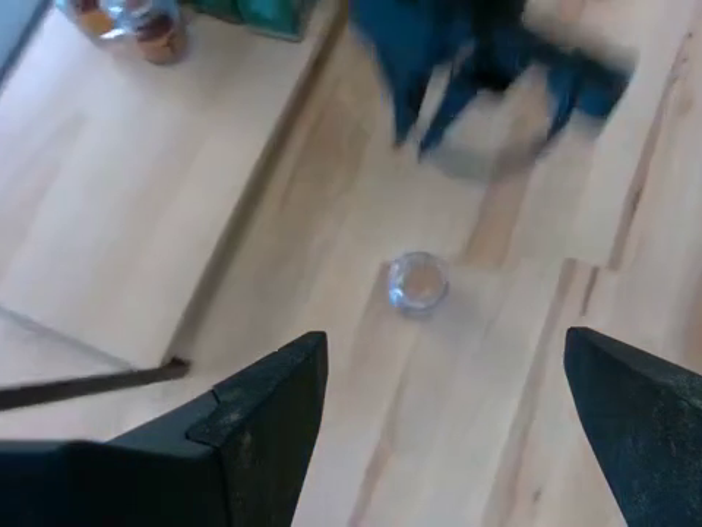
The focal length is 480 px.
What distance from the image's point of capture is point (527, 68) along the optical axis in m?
0.225

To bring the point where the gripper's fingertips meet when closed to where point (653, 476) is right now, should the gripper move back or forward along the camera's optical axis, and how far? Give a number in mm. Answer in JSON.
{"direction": "back", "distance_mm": 38}

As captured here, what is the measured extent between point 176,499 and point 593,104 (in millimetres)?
224

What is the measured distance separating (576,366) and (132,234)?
31.2 cm

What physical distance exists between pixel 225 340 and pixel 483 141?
253 millimetres

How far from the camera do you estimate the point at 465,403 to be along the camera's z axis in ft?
1.112

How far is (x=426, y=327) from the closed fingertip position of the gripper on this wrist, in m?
0.248

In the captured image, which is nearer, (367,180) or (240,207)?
(240,207)

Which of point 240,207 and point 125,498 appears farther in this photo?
point 240,207

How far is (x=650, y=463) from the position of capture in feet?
0.232

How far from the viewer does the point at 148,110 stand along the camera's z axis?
0.352 metres

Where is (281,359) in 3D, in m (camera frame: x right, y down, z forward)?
(-0.013, 0.018, 0.089)

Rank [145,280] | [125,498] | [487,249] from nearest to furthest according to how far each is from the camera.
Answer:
[125,498] < [145,280] < [487,249]

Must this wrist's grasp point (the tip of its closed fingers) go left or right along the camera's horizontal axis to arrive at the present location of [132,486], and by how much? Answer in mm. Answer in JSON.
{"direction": "left", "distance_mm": 41}

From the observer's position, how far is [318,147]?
0.384m

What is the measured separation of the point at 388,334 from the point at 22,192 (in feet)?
0.895

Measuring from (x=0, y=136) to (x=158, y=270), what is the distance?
15.3cm

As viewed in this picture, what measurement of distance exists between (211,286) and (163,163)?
0.309ft

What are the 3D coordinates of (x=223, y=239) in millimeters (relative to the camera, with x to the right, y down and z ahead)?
(-87, -16, 335)

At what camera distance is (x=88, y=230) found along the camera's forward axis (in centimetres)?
33.8

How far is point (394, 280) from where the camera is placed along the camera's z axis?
359 mm

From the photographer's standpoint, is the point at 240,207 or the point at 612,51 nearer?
the point at 240,207

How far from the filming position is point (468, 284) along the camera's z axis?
0.354 metres

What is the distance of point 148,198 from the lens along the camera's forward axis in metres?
0.340

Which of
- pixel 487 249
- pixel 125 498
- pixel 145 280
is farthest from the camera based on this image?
pixel 487 249

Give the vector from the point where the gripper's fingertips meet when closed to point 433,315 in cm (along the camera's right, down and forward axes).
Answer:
(4.1, 1.9, 24.4)

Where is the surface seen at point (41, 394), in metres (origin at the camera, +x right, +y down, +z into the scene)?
(-0.131, 0.056, 0.214)
